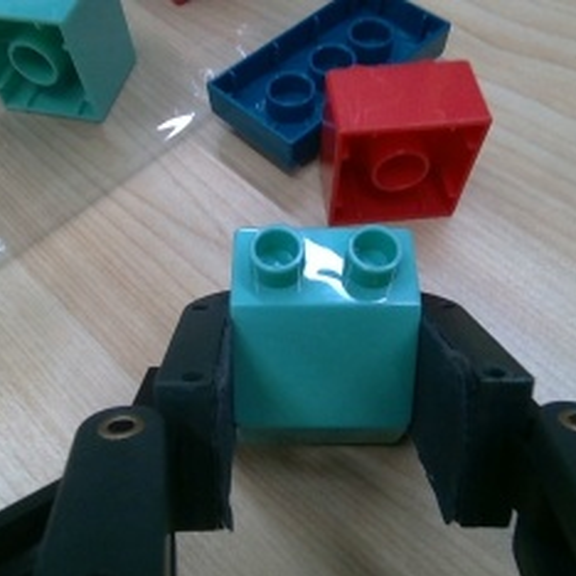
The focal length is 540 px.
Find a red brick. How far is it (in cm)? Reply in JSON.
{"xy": [404, 126], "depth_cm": 10.7}
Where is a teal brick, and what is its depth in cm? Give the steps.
Position in the image: (323, 333)
Endpoints: (235, 333), (417, 333)
Apparent size = 417 - 235 = 182 px
Real size: about 2.8 cm
Distance from the camera = focal length * real size / apparent size = 540 * 2.8 / 182 = 8.3 cm
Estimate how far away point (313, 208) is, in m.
0.14
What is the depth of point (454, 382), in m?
0.07
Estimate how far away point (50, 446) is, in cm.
11.0
